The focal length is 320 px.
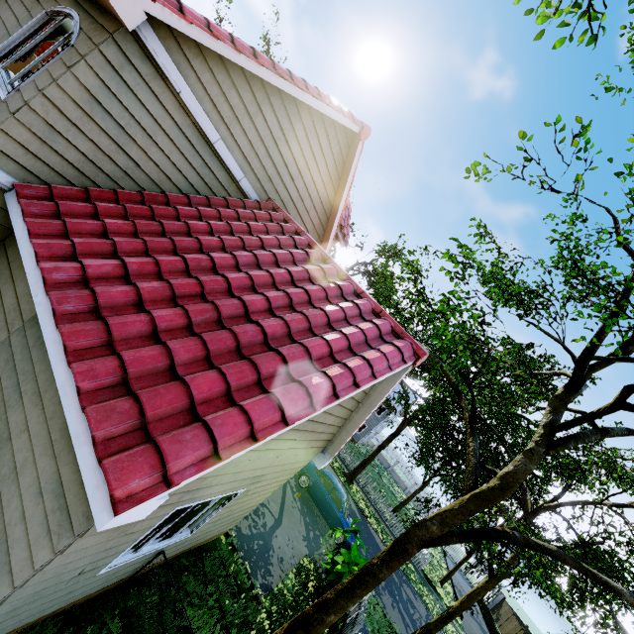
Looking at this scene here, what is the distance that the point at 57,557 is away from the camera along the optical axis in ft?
10.2

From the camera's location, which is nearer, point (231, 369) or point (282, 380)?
point (231, 369)

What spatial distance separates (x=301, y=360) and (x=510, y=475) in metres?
5.13

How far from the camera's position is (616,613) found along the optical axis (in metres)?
10.8

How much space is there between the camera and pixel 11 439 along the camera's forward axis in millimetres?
3736

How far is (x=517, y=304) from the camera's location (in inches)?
382

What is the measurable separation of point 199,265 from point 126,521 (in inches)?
135

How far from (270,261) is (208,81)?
3187 mm

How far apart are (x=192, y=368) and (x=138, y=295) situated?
1.29m

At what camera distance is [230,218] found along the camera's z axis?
6.56 metres

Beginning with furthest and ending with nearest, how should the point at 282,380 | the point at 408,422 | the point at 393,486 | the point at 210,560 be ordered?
the point at 393,486 > the point at 408,422 > the point at 210,560 > the point at 282,380

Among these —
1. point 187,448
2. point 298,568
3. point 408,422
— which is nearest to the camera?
point 187,448

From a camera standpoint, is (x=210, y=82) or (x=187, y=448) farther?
(x=210, y=82)

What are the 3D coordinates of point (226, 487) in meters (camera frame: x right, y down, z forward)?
(-1.46, 2.75, 5.09)

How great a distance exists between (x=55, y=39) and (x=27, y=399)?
6.10m

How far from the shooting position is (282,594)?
866 centimetres

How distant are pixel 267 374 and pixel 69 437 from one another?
7.41ft

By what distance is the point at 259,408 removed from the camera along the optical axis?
3527 mm

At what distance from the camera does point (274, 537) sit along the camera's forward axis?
1037cm

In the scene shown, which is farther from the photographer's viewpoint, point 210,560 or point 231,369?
point 210,560

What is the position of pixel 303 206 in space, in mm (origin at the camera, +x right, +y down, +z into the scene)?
(-372, -3076, 8828)

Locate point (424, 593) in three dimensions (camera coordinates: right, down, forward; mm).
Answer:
(6792, 17496, 20031)

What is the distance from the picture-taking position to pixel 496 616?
34.8 metres
